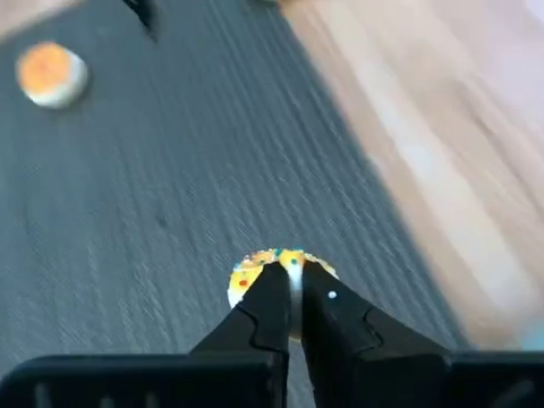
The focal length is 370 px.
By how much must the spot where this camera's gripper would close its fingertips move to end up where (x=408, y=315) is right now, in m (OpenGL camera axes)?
(0.067, -0.039, -0.086)

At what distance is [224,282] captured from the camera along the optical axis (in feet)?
0.710

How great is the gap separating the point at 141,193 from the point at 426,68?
0.672ft

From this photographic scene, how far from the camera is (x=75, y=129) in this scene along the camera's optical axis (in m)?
0.272

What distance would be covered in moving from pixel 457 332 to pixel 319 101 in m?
0.158

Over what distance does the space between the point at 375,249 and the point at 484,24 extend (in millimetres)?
168

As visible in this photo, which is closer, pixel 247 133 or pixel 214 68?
pixel 247 133

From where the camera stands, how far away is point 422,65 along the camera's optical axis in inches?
9.58

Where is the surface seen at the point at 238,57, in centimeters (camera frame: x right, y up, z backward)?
(-2.5, 10.7, -26.9)

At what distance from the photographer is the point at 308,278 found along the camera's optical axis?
0.301 ft

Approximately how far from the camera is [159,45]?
11.20 inches

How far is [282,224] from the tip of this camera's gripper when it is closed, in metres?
0.113

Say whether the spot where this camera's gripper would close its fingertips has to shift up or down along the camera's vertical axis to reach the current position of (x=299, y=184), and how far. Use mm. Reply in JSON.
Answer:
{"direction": "up", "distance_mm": 32}

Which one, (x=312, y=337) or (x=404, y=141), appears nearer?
(x=312, y=337)

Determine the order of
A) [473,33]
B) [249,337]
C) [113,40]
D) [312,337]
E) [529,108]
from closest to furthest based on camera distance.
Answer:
[249,337]
[312,337]
[529,108]
[473,33]
[113,40]

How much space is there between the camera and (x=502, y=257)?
0.199 metres

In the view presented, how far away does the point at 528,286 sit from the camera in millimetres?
192

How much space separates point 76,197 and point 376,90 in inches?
8.57

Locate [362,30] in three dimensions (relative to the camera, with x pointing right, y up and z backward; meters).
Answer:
(0.062, 0.121, -0.259)

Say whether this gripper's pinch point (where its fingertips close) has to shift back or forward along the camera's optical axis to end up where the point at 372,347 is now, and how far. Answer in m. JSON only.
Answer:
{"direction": "back", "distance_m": 0.051}

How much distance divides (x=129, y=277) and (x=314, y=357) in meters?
0.175

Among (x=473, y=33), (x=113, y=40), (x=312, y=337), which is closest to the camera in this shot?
(x=312, y=337)

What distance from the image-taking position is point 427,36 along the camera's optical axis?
0.250m

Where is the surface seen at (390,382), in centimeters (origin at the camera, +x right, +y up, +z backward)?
(1.5, -2.3, -4.8)

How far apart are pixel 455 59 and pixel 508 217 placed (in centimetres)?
10.7

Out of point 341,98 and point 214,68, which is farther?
point 214,68

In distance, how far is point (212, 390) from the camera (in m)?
0.035
